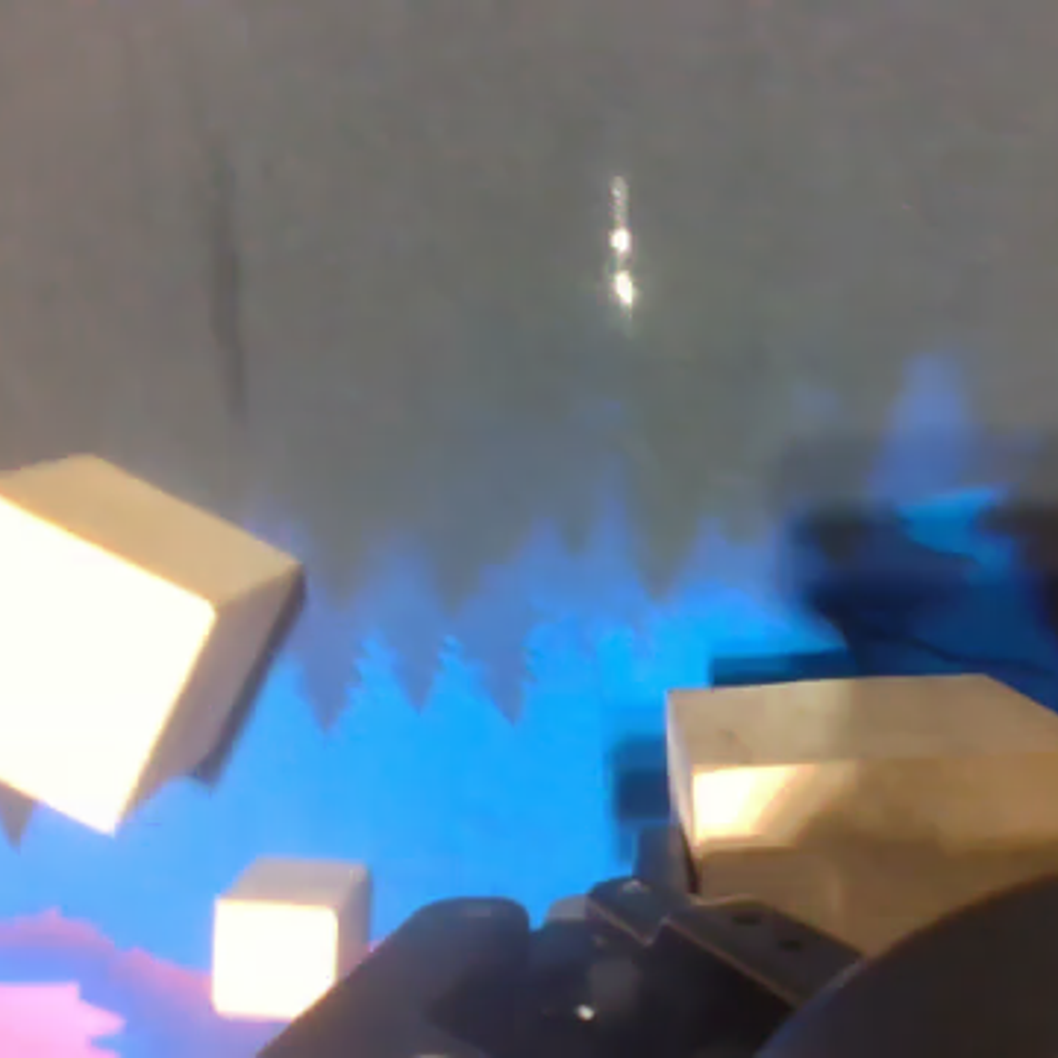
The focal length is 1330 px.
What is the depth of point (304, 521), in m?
0.341
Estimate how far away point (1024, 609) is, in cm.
33.8
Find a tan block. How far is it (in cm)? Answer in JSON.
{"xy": [295, 906], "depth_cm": 32.6}
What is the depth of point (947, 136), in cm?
32.2
